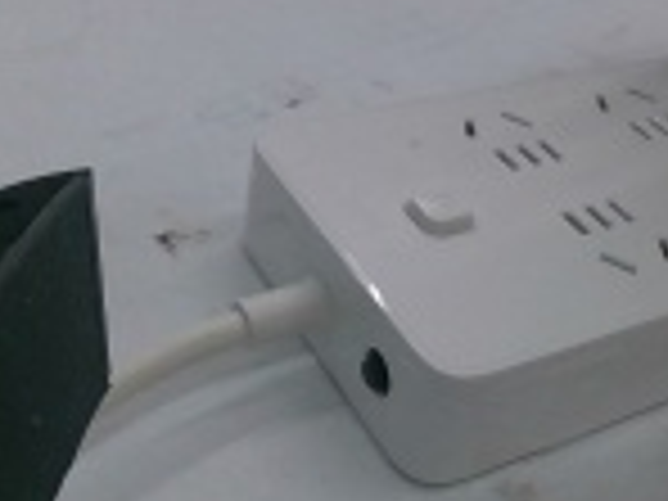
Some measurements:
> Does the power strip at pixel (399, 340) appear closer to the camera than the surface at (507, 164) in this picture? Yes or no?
Yes.
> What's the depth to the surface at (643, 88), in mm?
Around 263 millimeters.
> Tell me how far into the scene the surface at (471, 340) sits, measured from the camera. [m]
The surface at (471, 340) sits about 0.177 meters away.
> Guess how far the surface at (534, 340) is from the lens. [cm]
18.0 centimeters.
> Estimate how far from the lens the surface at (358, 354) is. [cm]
Somewhere near 19.1 centimeters.
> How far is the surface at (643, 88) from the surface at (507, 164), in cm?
~6.4 centimeters
